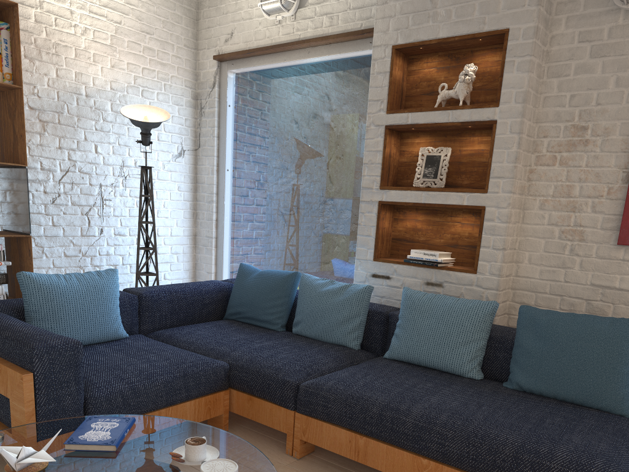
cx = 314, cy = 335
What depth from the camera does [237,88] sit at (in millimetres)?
4273

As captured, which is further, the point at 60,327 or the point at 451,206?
the point at 451,206

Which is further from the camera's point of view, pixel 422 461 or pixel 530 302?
pixel 530 302

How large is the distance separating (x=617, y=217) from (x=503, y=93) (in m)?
0.86

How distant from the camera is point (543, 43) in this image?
9.05 ft

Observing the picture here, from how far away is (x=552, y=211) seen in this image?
2879 millimetres

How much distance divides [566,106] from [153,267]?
10.4 feet

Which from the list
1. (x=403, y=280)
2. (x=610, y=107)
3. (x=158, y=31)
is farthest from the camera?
(x=158, y=31)

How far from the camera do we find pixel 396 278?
10.9 feet

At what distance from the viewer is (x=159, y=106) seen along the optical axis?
418 cm

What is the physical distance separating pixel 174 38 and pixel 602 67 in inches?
122

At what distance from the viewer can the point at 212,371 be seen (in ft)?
8.84

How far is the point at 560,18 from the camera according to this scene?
8.94ft

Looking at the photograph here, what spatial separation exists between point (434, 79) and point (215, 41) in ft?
6.53

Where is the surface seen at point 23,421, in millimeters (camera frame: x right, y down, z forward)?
(-1095, 323, 2013)

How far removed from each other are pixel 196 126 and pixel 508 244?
2.86 metres

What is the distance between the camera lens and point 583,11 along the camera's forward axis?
2.66 meters

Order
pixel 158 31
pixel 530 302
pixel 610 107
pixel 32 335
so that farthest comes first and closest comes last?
pixel 158 31 → pixel 530 302 → pixel 610 107 → pixel 32 335

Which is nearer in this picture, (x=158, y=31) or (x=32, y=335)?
(x=32, y=335)

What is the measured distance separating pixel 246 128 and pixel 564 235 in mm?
2605

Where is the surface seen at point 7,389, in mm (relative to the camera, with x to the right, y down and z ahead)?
(-1183, 206, 2061)

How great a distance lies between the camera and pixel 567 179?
2811 millimetres

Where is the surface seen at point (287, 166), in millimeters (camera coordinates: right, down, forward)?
(-208, -1286, 4078)
